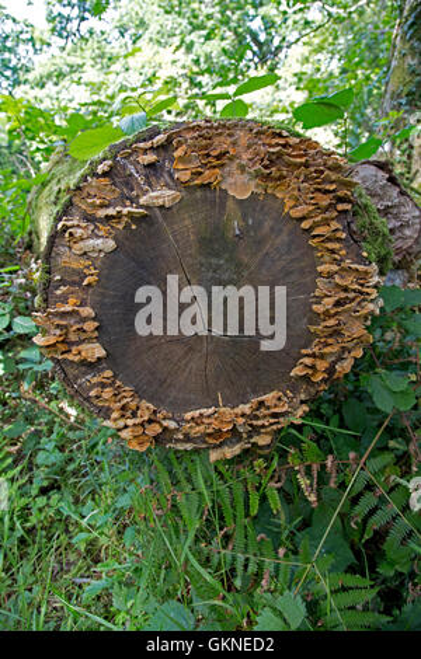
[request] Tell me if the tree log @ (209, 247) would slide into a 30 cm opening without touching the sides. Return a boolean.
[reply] false
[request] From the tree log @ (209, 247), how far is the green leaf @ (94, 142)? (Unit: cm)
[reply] 26.0 cm
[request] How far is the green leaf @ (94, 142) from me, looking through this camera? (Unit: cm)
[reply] 77.6 cm
